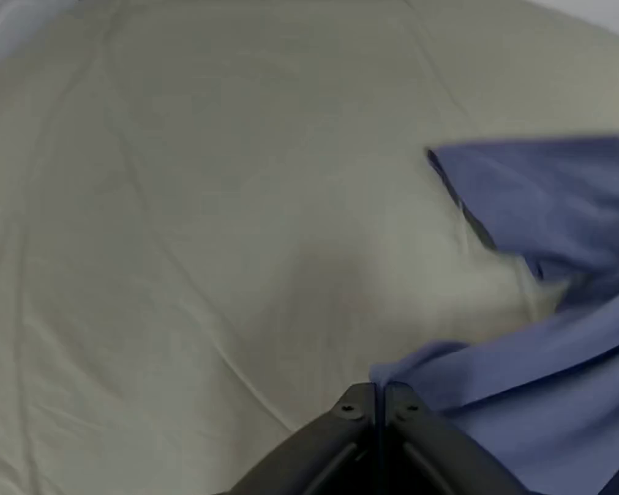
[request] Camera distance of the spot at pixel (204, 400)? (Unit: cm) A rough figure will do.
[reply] Maybe 18 centimetres.
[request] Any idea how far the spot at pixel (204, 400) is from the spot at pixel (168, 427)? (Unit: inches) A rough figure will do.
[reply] Straight line: 1 inch.
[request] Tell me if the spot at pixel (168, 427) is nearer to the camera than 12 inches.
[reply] yes
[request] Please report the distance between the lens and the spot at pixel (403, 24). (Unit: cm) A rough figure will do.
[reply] Maybe 46 centimetres.
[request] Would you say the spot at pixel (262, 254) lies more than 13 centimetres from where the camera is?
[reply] yes
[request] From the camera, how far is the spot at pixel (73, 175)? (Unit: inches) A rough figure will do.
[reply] Roughly 11 inches.
